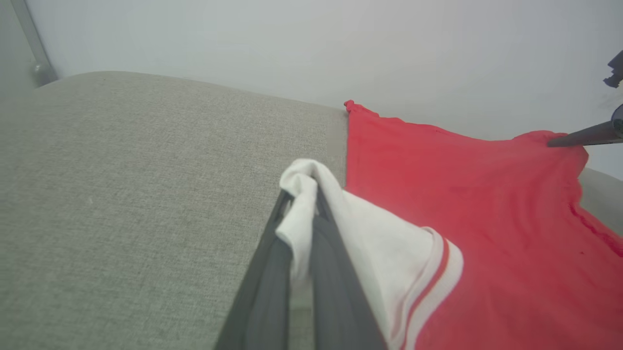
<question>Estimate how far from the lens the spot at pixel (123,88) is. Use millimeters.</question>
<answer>~300 millimeters</answer>
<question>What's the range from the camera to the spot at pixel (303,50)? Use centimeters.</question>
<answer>~50.5 centimeters</answer>
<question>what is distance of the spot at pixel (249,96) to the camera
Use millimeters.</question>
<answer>~350 millimeters</answer>
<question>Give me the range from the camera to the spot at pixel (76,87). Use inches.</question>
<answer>~11.3 inches</answer>
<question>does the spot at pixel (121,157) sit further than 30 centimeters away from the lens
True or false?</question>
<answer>false</answer>
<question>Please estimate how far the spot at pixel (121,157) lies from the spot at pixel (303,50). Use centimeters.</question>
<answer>~41.7 centimeters</answer>
